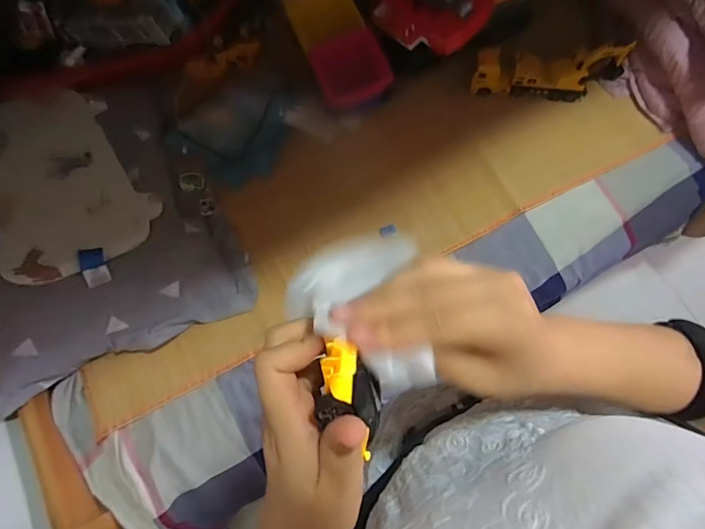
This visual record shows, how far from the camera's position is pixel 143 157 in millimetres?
983

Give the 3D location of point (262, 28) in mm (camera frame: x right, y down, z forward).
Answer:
(-225, -605, 1061)

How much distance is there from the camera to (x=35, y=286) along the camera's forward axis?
0.824m

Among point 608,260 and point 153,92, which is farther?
point 153,92

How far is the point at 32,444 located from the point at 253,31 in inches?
38.68

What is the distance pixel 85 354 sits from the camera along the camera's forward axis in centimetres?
86.4

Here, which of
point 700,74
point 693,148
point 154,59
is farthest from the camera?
point 154,59

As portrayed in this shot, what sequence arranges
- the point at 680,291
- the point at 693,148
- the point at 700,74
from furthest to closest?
the point at 680,291, the point at 693,148, the point at 700,74

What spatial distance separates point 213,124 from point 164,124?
4.26 inches

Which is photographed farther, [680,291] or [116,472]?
[680,291]

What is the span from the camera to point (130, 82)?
1.036m

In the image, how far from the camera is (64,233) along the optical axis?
85.8 cm

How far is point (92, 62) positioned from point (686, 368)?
3.985 feet

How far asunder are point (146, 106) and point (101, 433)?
2.307 ft

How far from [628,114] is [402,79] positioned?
560 millimetres

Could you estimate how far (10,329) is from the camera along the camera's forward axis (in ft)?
2.699

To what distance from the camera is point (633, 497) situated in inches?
7.58

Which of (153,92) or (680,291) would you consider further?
(680,291)

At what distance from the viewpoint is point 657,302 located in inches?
54.56

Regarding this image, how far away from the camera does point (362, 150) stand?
104.5 cm

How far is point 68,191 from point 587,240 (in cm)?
108.8

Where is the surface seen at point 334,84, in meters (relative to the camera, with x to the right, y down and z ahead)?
(-0.036, -0.394, 0.896)

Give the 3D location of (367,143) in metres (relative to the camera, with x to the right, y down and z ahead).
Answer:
(0.041, -0.308, 1.046)
